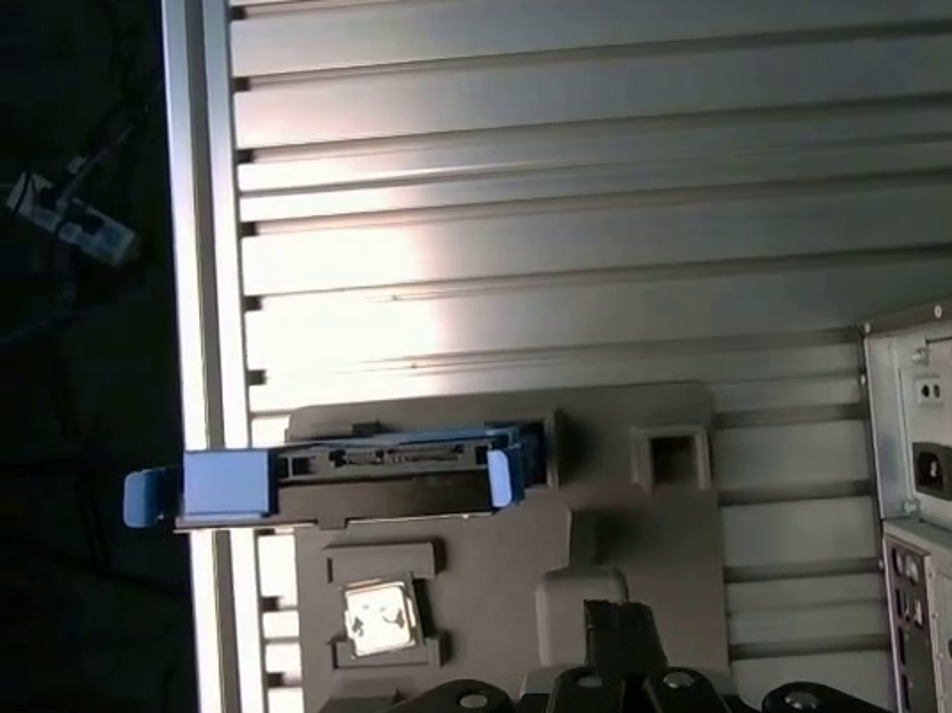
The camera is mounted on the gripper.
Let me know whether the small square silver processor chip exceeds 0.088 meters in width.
No.
